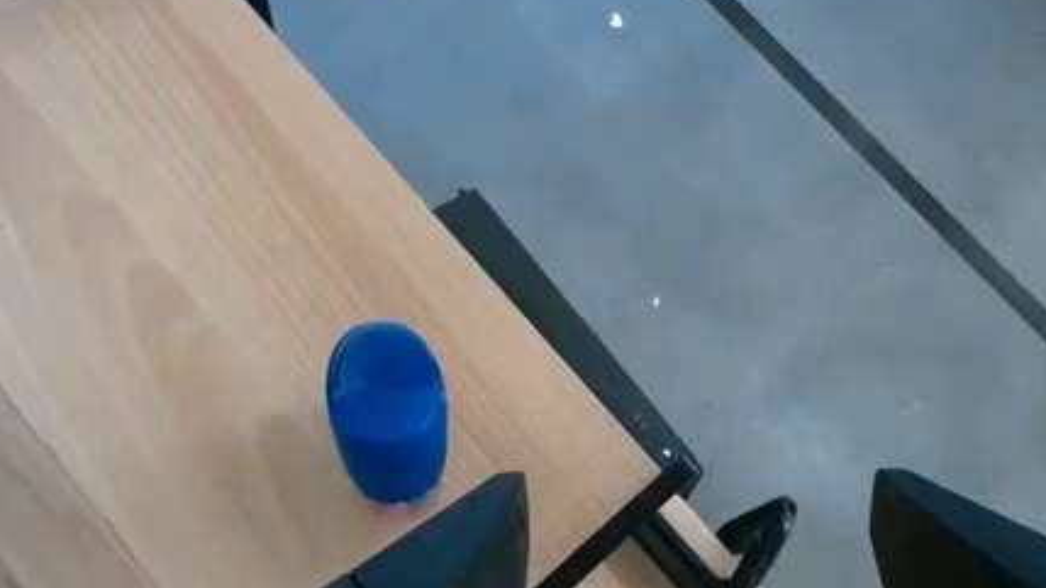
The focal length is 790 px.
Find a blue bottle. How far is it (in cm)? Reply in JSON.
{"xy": [386, 391], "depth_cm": 27.4}
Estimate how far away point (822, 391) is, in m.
1.60
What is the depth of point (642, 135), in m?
1.71
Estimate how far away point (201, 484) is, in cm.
33.0
